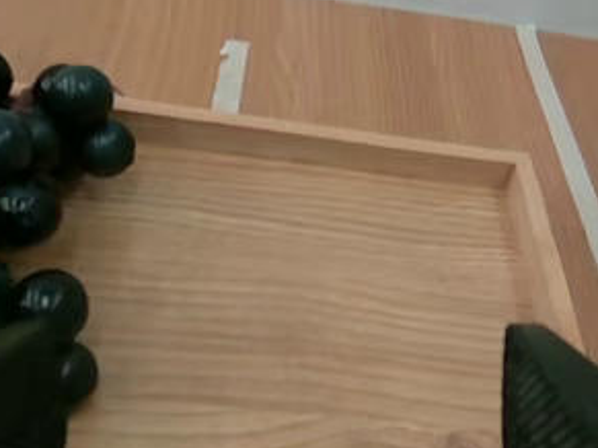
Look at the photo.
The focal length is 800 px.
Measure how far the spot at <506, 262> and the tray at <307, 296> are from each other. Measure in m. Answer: My estimate is 0.080 m.
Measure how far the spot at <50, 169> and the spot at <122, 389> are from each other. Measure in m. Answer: My estimate is 0.075 m.
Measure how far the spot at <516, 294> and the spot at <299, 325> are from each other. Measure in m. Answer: My estimate is 0.082 m.
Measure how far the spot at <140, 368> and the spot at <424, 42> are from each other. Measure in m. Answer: My estimate is 0.254 m.
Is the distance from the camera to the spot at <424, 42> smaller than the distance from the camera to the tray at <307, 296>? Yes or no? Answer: No
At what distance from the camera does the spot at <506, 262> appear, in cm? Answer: That's 30.2 cm.
